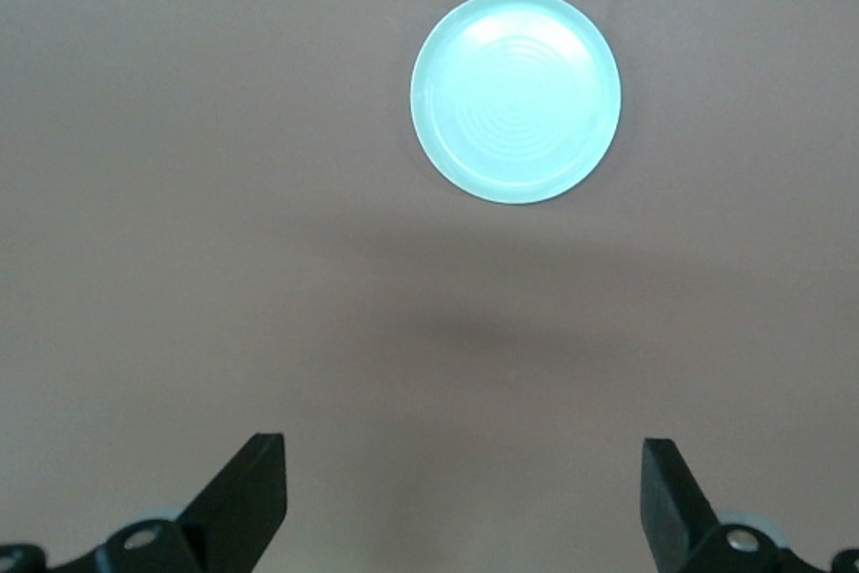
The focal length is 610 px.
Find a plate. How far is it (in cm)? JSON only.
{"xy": [517, 94], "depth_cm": 54.0}
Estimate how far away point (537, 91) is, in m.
0.538
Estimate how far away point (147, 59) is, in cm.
55.5
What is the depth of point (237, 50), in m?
0.548
